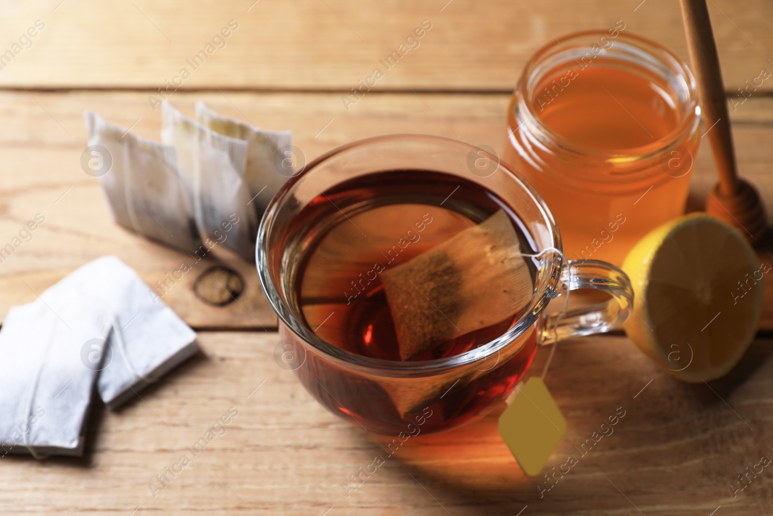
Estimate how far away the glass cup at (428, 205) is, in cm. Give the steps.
Endpoints: (288, 366), (540, 198)
True size ≈ 9.6 cm
Apparent size = √((540 − 288)² + (366 − 198)²) = 303 px
Focal length ≈ 1900 px
Depth = focal length × true size ÷ apparent size = 1900 × 9.6 ÷ 303 = 60.2 cm
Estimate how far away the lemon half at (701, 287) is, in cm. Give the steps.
Endpoints: (692, 213), (693, 382)
True size ≈ 5.6 cm
Apparent size = √((693 − 692)² + (382 − 213)²) = 169 px
Depth = focal length × true size ÷ apparent size = 1900 × 5.6 ÷ 169 = 63.0 cm
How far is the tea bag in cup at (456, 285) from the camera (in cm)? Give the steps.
Endpoints: (390, 311), (523, 257)
True size ≈ 4.6 cm
Apparent size = √((523 − 390)² + (311 − 257)²) = 144 px
Depth = focal length × true size ÷ apparent size = 1900 × 4.6 ÷ 144 = 60.7 cm
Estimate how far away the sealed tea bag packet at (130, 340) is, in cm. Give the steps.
Endpoints: (82, 266), (156, 379)
True size ≈ 4.6 cm
Apparent size = √((156 − 82)² + (379 − 266)²) = 135 px
Depth = focal length × true size ÷ apparent size = 1900 × 4.6 ÷ 135 = 64.7 cm
